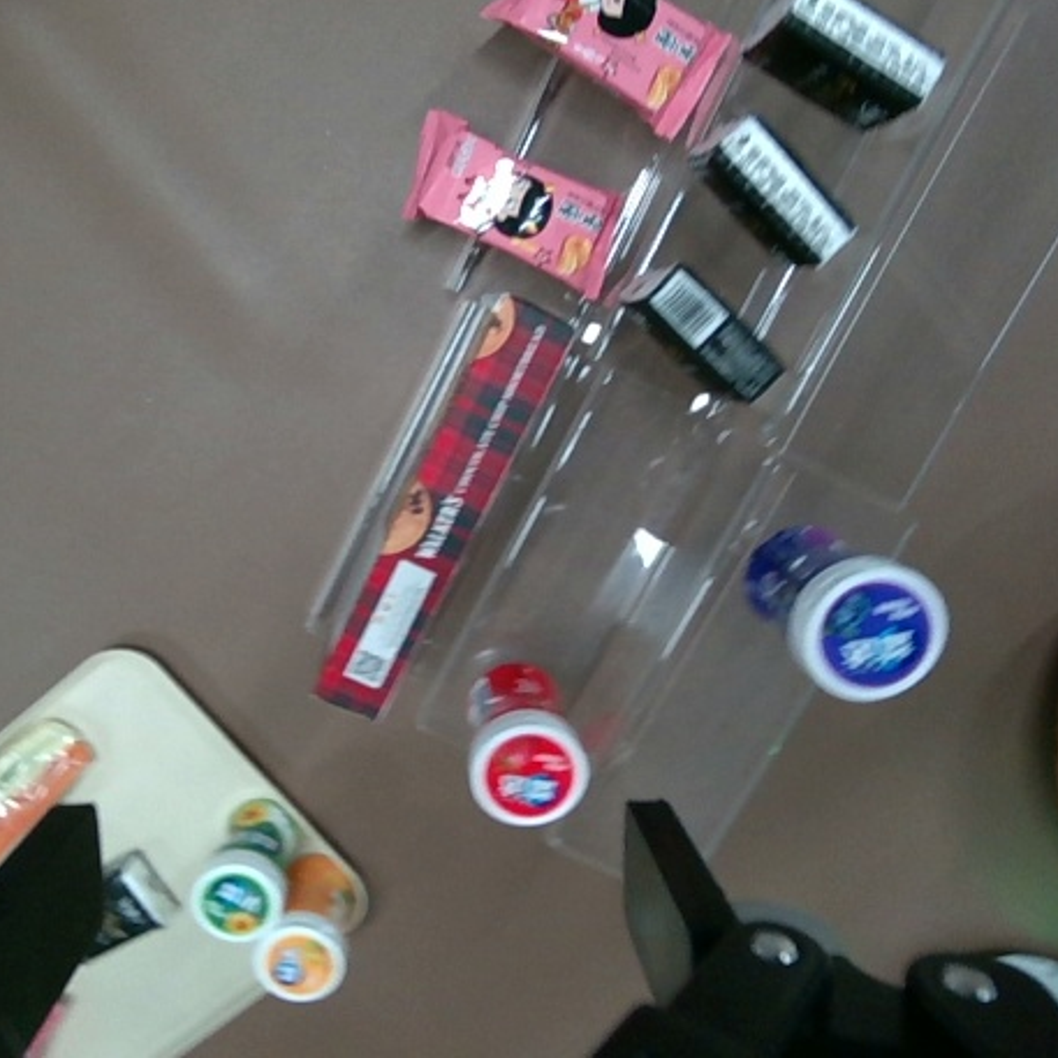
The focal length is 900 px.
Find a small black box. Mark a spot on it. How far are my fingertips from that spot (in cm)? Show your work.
Where the fingertips would meet: pixel (370, 810), depth ≈ 15.5 cm
Small black box: pixel (850, 61), depth ≈ 38.6 cm
Forward = object depth - fingertip depth = 38.6 - 15.5 = 23.1 cm
Right of the fingertips ≈ 19.5 cm
Down from the fingertips ≈ -24.7 cm
Straight-line distance = sqrt(forward^2 + right^2 + down^2) = sqrt(23.1^2 + 19.5^2 + (-24.7)^2) = 39.0 cm
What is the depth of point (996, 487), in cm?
56.6
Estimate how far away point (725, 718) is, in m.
0.599
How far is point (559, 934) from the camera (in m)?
0.641
